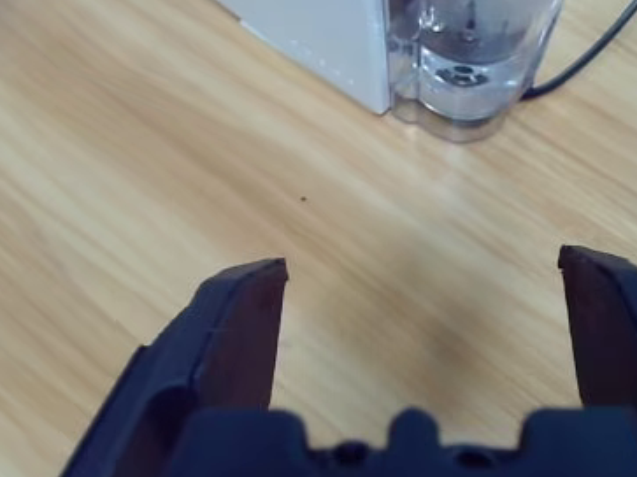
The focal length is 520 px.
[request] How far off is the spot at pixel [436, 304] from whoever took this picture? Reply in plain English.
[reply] Estimated at 29.3 centimeters.
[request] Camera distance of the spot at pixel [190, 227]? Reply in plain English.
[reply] Roughly 33.8 centimeters.
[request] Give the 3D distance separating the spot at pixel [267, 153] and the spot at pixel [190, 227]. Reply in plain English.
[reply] Looks like 6.7 centimeters.
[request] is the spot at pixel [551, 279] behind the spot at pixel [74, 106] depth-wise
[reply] no
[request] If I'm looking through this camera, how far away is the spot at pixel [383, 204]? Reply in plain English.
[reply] Depth: 32.3 centimeters.
